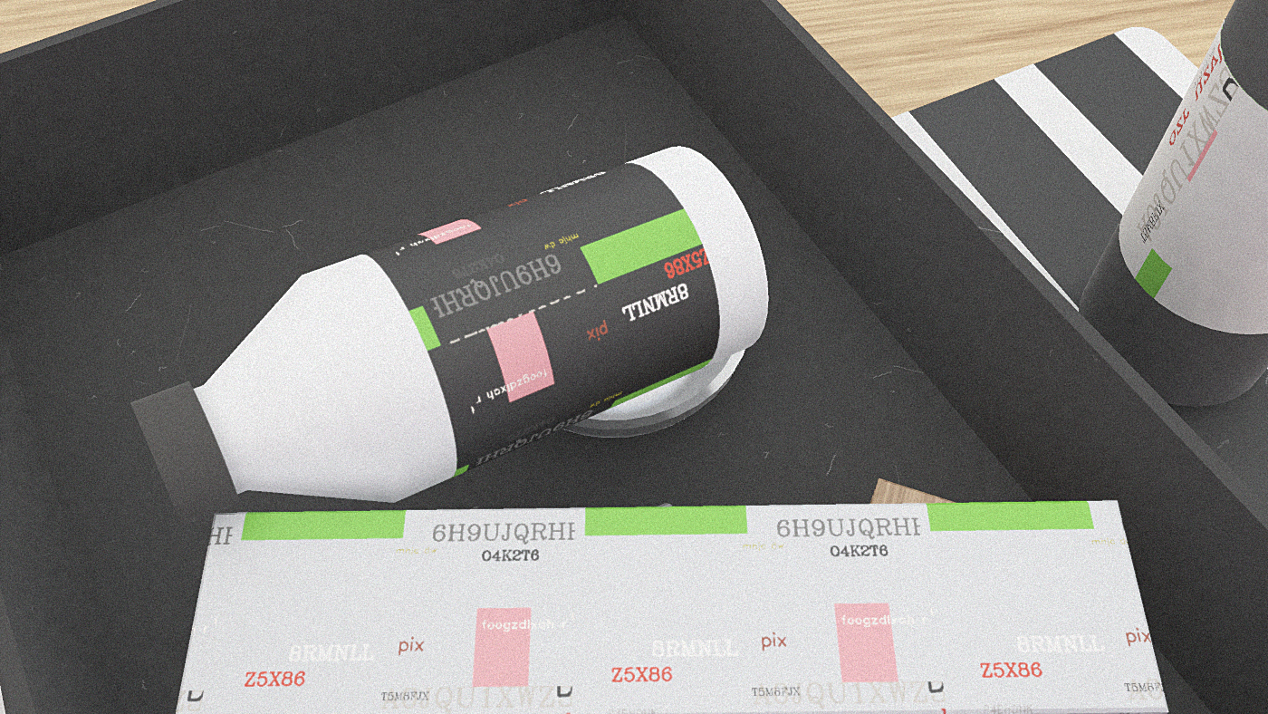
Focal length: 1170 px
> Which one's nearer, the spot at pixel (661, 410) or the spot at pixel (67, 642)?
the spot at pixel (67, 642)
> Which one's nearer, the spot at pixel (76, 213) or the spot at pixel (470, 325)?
the spot at pixel (470, 325)
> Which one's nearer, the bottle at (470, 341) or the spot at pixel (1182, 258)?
the bottle at (470, 341)
